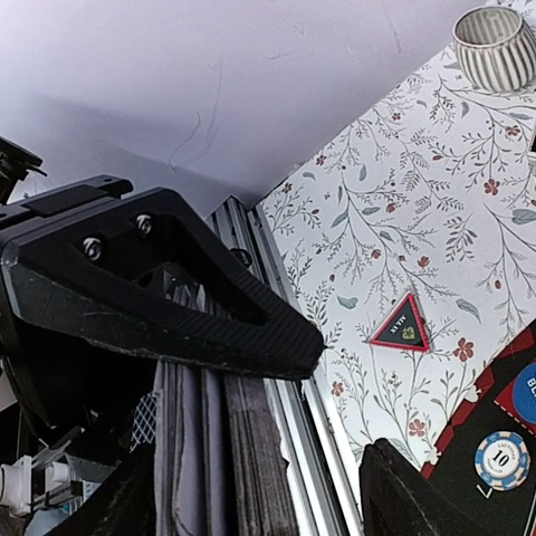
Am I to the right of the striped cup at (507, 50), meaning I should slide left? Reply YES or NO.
NO
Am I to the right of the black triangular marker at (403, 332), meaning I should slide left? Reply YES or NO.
NO
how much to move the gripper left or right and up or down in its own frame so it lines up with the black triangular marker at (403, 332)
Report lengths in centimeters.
13.5 cm to the right, then 11.0 cm down
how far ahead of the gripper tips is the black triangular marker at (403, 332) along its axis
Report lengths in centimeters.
21.1 cm
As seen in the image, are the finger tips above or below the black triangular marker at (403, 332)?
below
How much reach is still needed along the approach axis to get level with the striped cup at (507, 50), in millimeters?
285 mm
